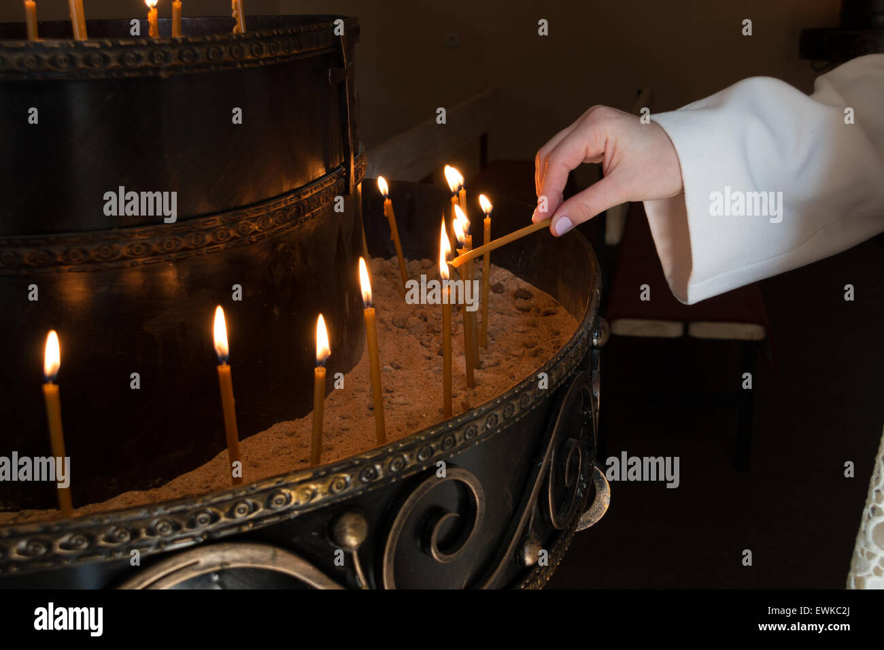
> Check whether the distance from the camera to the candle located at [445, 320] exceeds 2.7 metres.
Nope.
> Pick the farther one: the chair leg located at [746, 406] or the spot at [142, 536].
The chair leg located at [746, 406].
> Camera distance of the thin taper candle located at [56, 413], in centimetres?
89.7 centimetres.
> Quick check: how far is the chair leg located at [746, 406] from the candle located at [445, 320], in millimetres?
1278 millimetres.
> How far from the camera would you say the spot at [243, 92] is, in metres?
1.068 metres.
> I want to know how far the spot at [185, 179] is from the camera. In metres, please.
1.042 metres.
